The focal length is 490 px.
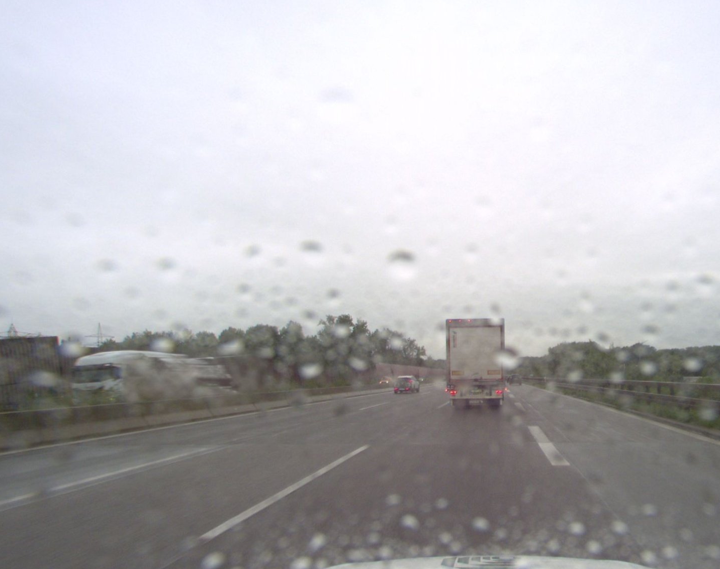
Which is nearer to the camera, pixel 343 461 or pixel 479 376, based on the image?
pixel 343 461

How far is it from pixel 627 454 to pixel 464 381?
39.9 feet

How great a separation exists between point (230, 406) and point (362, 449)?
12811 millimetres

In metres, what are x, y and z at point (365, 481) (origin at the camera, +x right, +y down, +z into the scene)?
(0.09, 2.76, 6.79)

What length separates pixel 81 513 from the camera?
6.17m

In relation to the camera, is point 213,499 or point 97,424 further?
point 97,424

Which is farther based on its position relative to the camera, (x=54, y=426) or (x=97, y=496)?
(x=54, y=426)

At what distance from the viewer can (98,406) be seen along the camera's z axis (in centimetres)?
1536

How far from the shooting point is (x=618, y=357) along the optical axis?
202 ft

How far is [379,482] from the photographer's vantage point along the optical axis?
6690mm

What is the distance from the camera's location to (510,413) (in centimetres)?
1894

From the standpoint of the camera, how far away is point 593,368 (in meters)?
51.8

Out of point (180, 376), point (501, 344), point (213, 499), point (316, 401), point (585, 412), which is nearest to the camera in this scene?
point (213, 499)

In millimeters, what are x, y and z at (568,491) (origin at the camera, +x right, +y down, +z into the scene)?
(2618, 2541, 5455)

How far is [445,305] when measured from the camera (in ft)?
66.7

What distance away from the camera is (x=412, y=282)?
67.4ft

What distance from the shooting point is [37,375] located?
1580 inches

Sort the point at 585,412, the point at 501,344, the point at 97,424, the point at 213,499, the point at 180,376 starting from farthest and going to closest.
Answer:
1. the point at 180,376
2. the point at 501,344
3. the point at 585,412
4. the point at 97,424
5. the point at 213,499

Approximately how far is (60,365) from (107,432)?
3109 cm

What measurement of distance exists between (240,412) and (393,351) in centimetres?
710

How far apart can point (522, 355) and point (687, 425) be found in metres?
8.38

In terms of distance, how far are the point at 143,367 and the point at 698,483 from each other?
35718 millimetres

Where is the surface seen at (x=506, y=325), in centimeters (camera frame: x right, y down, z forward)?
(616, 159, 1968)
